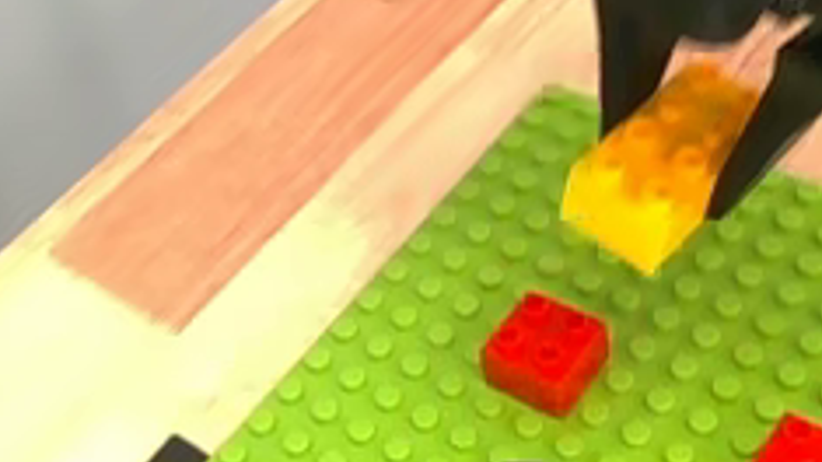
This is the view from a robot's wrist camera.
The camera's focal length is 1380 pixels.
Query: What depth does the camera see the yellow brick at pixel (641, 187) at? Answer in inches.
Result: 14.8 inches from the camera.
Query: need width of the yellow brick at pixel (641, 187)
Answer in inches.
Result: My estimate is 1.3 inches.
